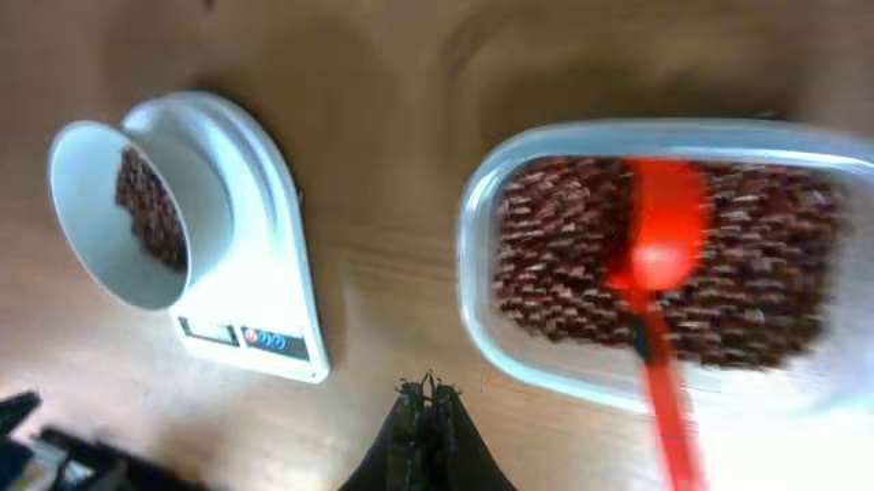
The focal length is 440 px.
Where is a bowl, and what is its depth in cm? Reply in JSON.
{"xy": [93, 205], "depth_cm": 30.3}
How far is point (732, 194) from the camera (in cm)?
17.7
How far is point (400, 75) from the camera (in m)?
0.258
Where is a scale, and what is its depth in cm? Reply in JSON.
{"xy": [262, 266], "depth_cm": 30.6}
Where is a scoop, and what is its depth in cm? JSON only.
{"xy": [667, 246], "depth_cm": 17.7}
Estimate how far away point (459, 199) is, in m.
0.270
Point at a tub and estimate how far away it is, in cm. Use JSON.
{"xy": [470, 248], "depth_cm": 19.5}
